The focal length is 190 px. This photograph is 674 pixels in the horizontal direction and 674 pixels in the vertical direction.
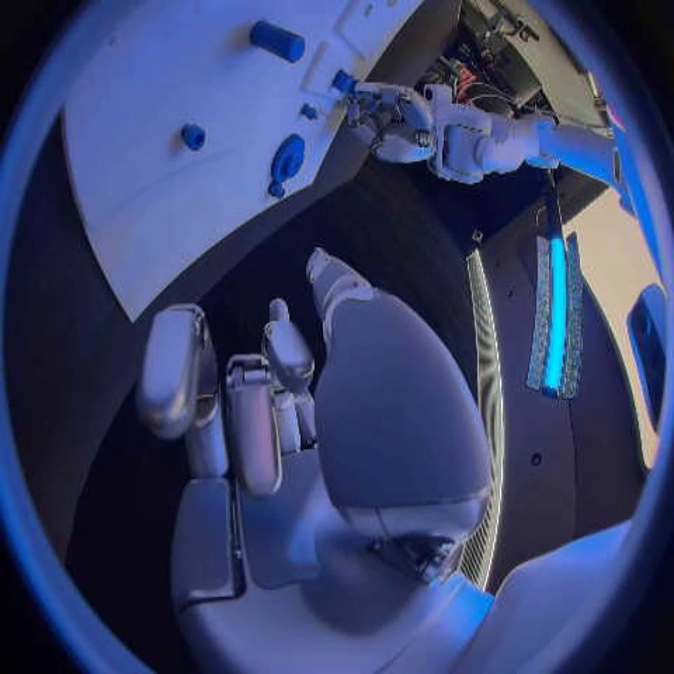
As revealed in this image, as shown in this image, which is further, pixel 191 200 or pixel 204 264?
pixel 204 264

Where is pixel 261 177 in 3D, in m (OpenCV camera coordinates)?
(-0.093, -0.170, 0.208)

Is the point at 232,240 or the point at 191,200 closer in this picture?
the point at 191,200

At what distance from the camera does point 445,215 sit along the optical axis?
219.6cm

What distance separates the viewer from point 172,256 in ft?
0.485

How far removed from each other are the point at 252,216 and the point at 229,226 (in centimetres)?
4.9

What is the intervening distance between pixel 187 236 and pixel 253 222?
0.491ft

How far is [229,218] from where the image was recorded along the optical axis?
20.7cm

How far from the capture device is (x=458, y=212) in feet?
6.903

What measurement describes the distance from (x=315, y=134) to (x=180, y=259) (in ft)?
0.809

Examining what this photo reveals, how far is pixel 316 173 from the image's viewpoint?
356mm

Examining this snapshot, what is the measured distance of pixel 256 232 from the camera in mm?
320

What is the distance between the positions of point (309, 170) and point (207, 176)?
0.251 meters

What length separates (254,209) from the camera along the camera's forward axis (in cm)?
24.9

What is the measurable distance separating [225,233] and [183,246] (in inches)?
2.91

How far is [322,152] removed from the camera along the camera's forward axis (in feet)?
0.998

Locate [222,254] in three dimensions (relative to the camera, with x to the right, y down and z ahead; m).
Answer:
(-0.173, -0.105, 0.260)

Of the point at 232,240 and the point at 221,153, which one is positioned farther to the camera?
the point at 232,240

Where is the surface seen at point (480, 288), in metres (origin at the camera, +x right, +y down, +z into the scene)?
(1.777, -0.467, 1.822)

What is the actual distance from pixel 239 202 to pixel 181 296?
0.432 ft

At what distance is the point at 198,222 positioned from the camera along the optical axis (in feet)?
0.520
